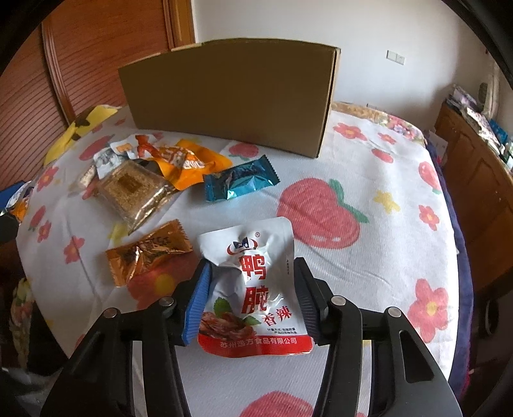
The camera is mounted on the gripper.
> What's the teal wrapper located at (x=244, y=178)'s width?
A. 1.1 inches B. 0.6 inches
A
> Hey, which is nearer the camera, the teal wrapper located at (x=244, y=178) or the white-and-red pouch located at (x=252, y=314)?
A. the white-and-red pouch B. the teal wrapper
A
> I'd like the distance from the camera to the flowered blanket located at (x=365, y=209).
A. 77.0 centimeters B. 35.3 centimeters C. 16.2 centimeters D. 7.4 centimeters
C
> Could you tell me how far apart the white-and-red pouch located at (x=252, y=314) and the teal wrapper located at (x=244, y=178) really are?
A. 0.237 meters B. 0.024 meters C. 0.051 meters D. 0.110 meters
D
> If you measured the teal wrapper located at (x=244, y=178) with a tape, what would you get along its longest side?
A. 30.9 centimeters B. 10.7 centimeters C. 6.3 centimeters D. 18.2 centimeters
C
